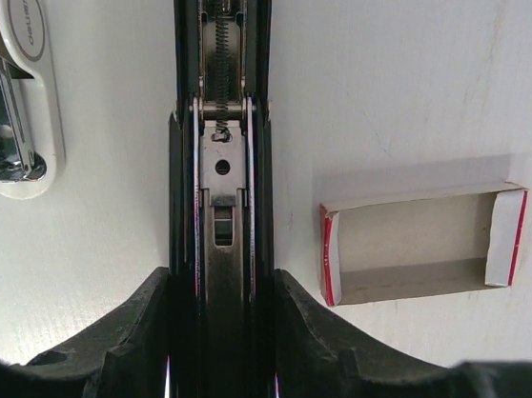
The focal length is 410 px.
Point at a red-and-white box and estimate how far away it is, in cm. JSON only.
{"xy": [425, 243], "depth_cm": 15.1}
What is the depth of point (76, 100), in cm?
13.1
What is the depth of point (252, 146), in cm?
11.7
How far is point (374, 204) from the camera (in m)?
0.14
